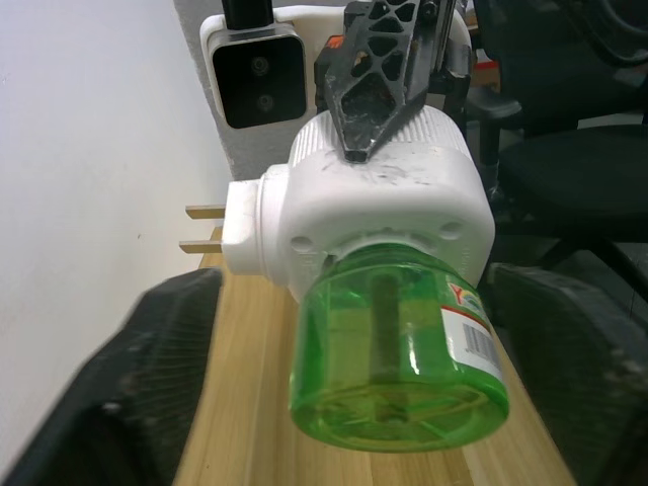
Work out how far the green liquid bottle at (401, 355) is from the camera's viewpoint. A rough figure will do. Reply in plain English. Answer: Looking through the camera, the green liquid bottle at (401, 355) is about 7 cm away.
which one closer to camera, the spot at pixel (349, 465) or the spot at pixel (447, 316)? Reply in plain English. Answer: The nearer to the camera, of the spot at pixel (349, 465) and the spot at pixel (447, 316), is the spot at pixel (447, 316).
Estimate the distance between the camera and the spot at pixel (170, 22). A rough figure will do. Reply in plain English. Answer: In this image, the depth of the spot at pixel (170, 22) is roughly 56 cm.
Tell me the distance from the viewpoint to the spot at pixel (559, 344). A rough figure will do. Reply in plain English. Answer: The scene depth at the spot at pixel (559, 344) is 7 cm.
